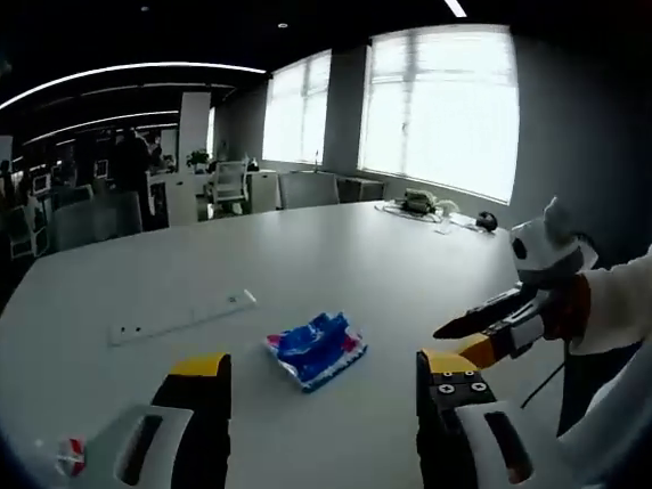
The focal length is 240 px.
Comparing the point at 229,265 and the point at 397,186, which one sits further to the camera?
the point at 397,186

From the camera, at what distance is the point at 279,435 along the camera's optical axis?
0.20 metres

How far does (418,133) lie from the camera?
2125mm

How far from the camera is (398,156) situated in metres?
2.37

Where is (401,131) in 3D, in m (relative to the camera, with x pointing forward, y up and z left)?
(2.260, 1.192, -0.798)

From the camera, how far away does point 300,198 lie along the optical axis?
142.9cm

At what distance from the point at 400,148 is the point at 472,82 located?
1.08 meters

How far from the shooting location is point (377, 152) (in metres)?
2.53

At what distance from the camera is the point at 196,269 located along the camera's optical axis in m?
0.53

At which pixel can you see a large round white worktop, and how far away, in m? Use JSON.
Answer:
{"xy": [328, 252], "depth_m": 0.701}

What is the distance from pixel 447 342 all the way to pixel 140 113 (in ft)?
21.66

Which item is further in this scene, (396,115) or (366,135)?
(366,135)

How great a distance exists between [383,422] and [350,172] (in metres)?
2.80

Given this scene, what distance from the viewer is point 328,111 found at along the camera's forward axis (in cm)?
283.7

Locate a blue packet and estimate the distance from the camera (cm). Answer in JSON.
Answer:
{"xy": [315, 348], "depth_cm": 31.4}

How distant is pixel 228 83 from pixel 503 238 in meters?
5.66

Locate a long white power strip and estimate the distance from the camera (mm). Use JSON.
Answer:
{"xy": [181, 319], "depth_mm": 355}

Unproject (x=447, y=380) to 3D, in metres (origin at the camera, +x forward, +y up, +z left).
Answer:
(0.075, -0.053, -0.048)

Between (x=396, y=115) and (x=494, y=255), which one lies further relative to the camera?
(x=396, y=115)

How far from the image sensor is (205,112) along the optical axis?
4.46m
